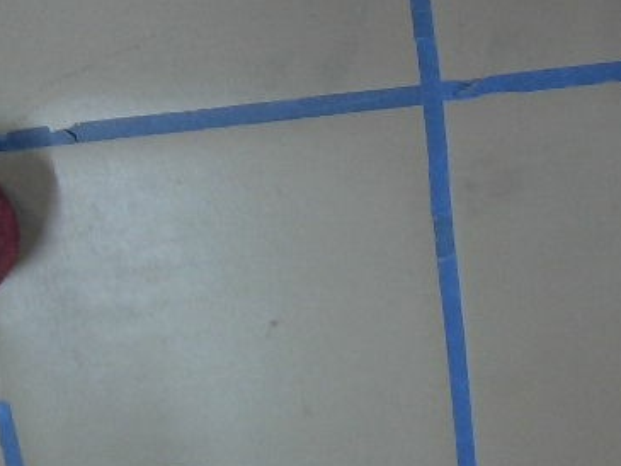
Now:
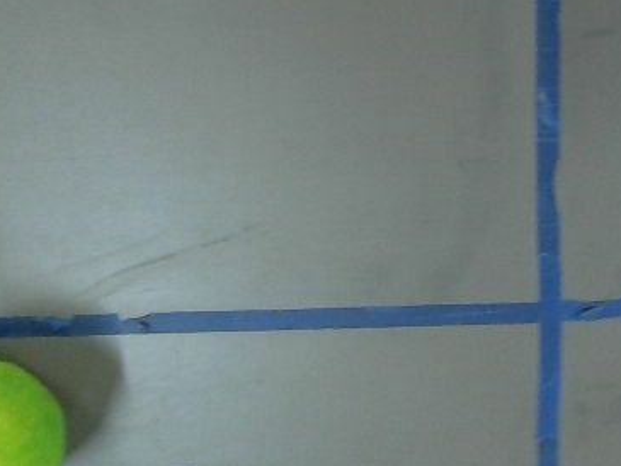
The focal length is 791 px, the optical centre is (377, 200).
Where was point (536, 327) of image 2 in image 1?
[421, 109]
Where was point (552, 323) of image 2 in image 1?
[434, 104]
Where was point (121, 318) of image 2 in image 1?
[52, 130]
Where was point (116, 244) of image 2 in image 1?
[41, 59]
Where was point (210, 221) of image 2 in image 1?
[122, 31]
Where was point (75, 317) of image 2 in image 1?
[11, 132]
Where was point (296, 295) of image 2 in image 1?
[205, 95]
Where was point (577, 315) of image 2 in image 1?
[456, 94]
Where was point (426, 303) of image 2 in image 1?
[320, 94]
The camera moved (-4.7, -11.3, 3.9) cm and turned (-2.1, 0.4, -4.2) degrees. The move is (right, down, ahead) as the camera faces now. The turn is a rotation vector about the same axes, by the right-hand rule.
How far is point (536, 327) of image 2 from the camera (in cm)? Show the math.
Match in image 1: (421, 109)
Lens distortion: small
Corrected for the turn = (421, 109) rotated by (2.1, -0.4, 4.2) degrees = (423, 83)
Shift in y = 83 − 327 = -244 px
Pixels from centre = 83 − 200 = -117 px
Depth = (focal length × move down − pixels from centre × move ahead) / shift = (791 × (-11.3) − (-117) × 3.9) / (-244) = (-8938.3 − (-456.3)) / (-244) = -8482 / (-244) = 34.8 cm
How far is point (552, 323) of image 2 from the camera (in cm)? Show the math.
Match in image 1: (434, 104)
Lens distortion: small
Corrected for the turn = (434, 104) rotated by (2.1, -0.4, 4.2) degrees = (437, 79)
Shift in y = 79 − 323 = -244 px
Pixels from centre = 79 − 200 = -121 px
Depth = (focal length × move down − pixels from centre × move ahead) / shift = (791 × (-11.3) − (-121) × 3.9) / (-244) = (-8938.3 − (-471.9)) / (-244) = -8466.4 / (-244) = 34.7 cm
